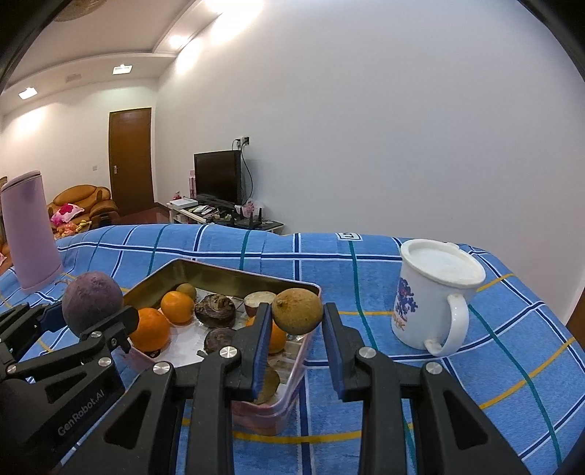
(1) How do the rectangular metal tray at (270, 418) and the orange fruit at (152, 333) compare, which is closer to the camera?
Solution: the rectangular metal tray
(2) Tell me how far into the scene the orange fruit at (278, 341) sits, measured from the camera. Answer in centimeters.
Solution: approx. 19.2cm
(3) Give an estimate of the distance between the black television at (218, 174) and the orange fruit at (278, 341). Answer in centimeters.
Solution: approx. 190.2cm
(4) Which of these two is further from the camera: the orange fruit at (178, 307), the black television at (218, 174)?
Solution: the black television
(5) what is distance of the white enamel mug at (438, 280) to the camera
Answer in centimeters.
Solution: approx. 16.2cm
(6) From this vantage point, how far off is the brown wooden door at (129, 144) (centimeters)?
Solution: approx. 303.4cm
